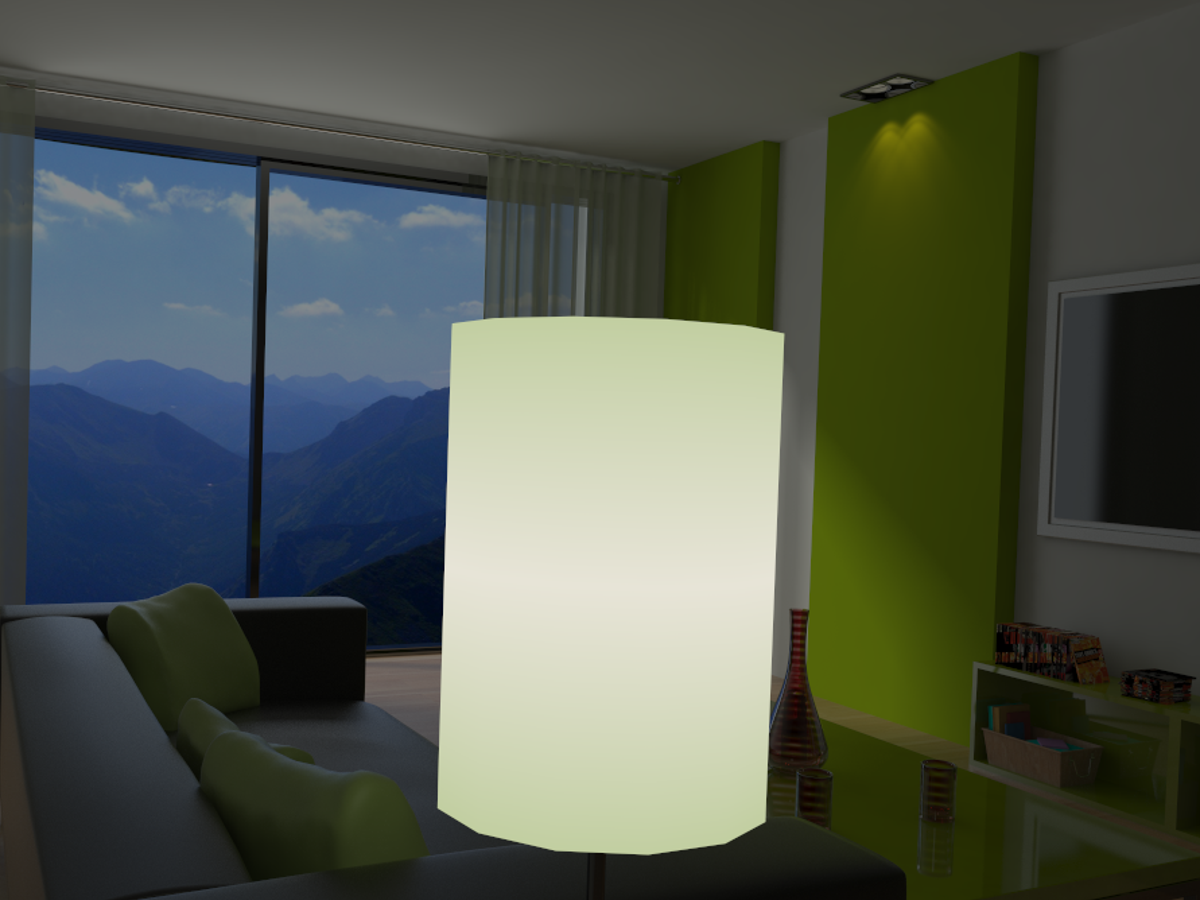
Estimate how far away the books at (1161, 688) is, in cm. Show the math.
Edges: (1120, 678), (1190, 692)
Physical size ≈ 22.9 cm
Apparent size = √((1190 − 1120)² + (692 − 678)²) = 71 px
Focal length ≈ 1190 px
Distance = focal length × physical size / apparent size = 1190 × 22.9 / 71 = 383.8 cm
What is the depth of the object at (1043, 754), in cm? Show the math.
Edges: (983, 739), (1097, 771)
Physical size ≈ 41.5 cm
Apparent size = √((1097 − 983)² + (771 − 739)²) = 118 px
Distance = focal length × physical size / apparent size = 1190 × 41.5 / 118 = 418.5 cm
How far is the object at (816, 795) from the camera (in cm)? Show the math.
Edges: (818, 768), (816, 824)
Physical size ≈ 11.9 cm
Apparent size = √((818 − 816)² + (824 − 768)²) = 56 px
Distance = focal length × physical size / apparent size = 1190 × 11.9 / 56 = 252.9 cm
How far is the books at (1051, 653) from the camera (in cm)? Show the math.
Edges: (995, 641), (1105, 663)
Physical size ≈ 39.1 cm
Apparent size = √((1105 − 995)² + (663 − 641)²) = 112 px
Distance = focal length × physical size / apparent size = 1190 × 39.1 / 112 = 415.4 cm
